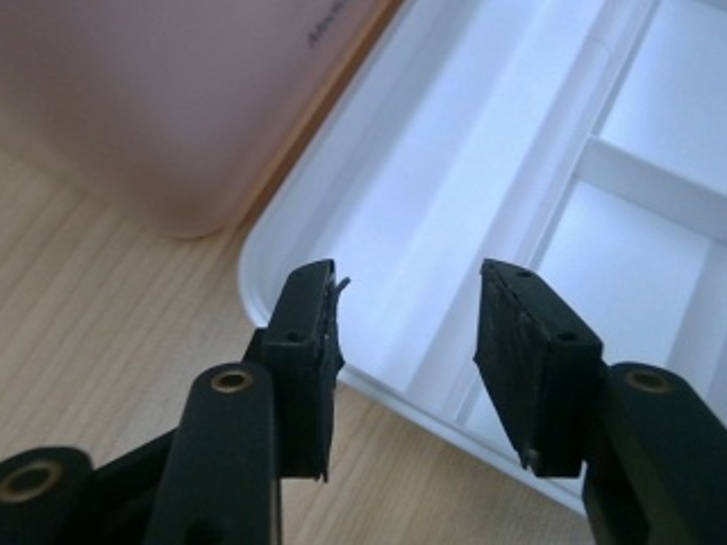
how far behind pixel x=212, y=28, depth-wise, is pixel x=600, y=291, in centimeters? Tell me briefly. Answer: Close to 5.5 cm.
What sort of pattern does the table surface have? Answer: A light wood grain.
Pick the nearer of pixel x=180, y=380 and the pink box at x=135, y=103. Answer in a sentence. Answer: That's the pink box at x=135, y=103.
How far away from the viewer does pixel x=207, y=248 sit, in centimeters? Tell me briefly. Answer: About 18.3 cm.
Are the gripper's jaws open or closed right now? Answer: They're open.
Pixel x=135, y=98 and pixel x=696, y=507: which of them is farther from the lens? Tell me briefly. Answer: pixel x=135, y=98
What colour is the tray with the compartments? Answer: White.
